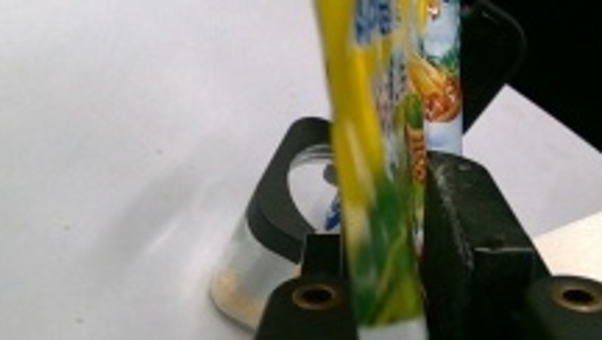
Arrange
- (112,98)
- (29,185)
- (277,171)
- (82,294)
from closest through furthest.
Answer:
(277,171) → (82,294) → (29,185) → (112,98)

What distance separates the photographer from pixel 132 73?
374 millimetres

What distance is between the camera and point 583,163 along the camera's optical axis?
19.30 inches

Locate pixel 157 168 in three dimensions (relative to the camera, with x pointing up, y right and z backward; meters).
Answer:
(0.000, -0.077, -0.337)

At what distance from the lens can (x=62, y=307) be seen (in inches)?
10.68

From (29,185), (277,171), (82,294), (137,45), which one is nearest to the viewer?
(277,171)

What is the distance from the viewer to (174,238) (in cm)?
31.3

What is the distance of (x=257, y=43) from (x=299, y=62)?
0.03 m

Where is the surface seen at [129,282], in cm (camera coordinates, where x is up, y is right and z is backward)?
(-5.3, -8.0, -29.0)

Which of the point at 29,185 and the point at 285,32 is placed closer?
the point at 29,185

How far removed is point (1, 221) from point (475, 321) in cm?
26.5

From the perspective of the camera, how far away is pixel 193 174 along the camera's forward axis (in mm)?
344

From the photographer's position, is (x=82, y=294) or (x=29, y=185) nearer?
(x=82, y=294)

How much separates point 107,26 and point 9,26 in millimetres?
55

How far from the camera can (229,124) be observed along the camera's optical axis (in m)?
0.38

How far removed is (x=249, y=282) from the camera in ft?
0.93

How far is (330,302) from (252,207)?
17.5cm

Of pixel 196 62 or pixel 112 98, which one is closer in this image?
pixel 112 98

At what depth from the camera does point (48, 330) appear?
0.864 feet

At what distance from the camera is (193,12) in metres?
0.43

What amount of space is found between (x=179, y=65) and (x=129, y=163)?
8.9 centimetres

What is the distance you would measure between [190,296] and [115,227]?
52 millimetres

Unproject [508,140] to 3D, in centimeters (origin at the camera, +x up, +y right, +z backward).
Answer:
(2.3, 16.5, -47.0)
